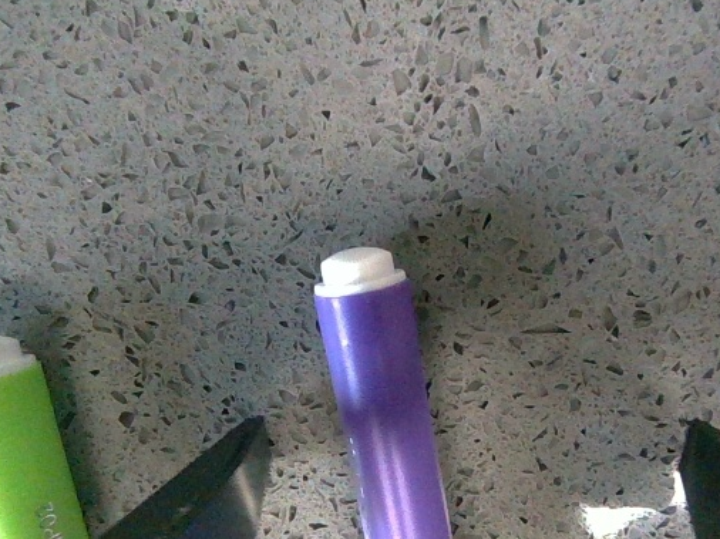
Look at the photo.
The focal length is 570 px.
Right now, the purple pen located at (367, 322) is 0.031m from the gripper tips.
